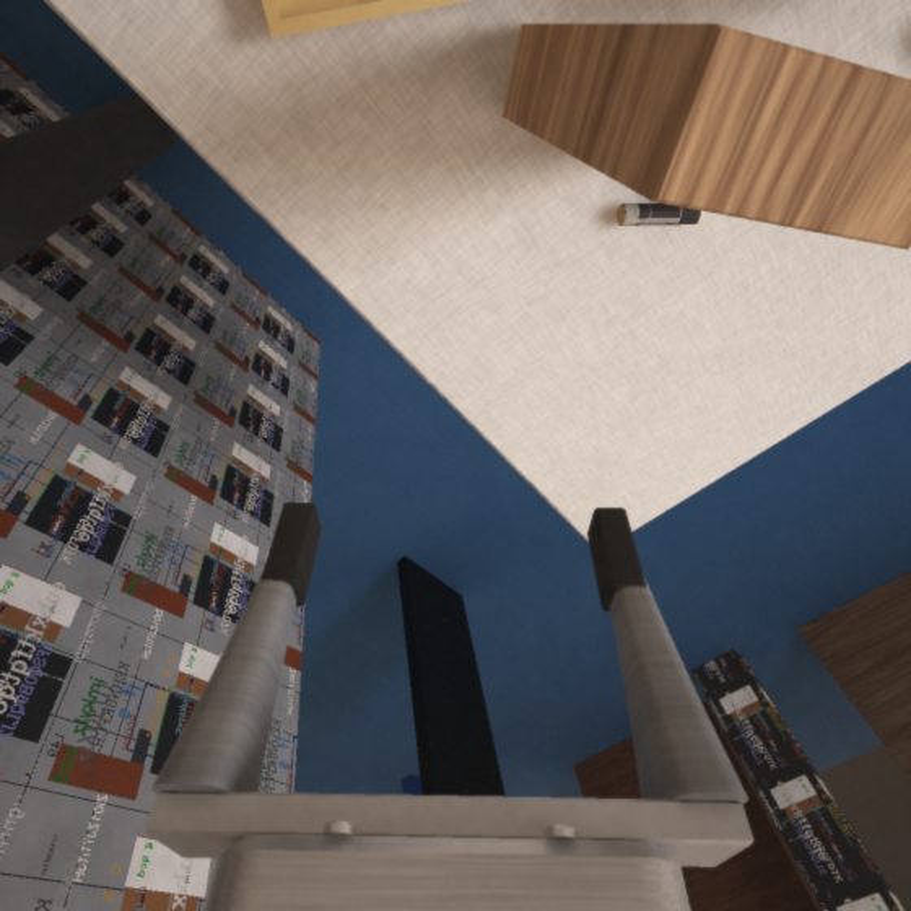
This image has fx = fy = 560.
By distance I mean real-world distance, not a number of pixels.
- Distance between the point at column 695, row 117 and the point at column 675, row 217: 18cm
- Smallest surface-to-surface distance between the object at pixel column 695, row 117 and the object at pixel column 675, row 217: 2cm
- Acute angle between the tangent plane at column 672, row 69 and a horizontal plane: 90°
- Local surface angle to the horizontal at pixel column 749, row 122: 0°
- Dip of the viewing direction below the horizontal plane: 51°
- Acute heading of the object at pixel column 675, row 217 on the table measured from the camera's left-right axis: 2°
